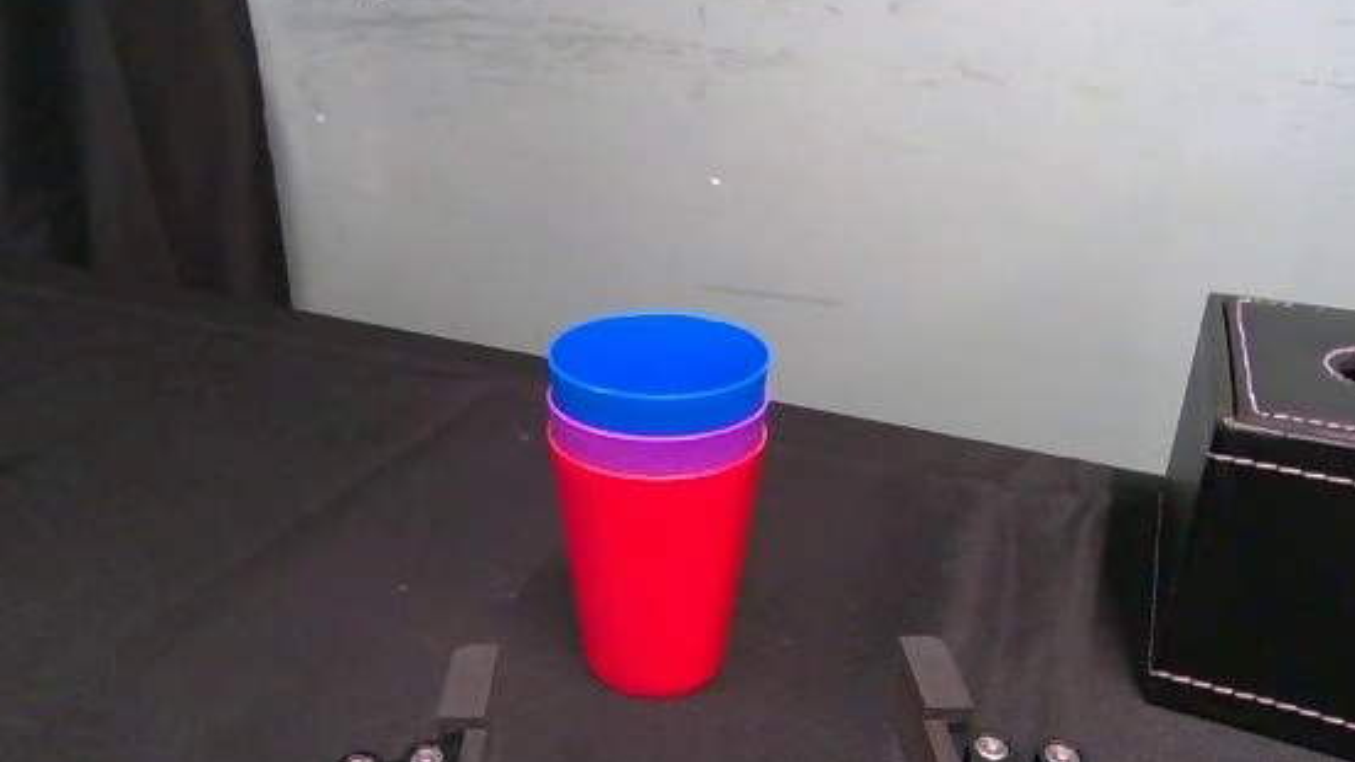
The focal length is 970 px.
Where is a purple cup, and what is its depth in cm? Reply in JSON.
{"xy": [618, 453], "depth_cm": 25.6}
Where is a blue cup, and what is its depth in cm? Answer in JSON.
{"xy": [635, 372], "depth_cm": 30.2}
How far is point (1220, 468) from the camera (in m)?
0.257
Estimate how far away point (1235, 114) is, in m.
0.610
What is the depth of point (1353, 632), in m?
0.257
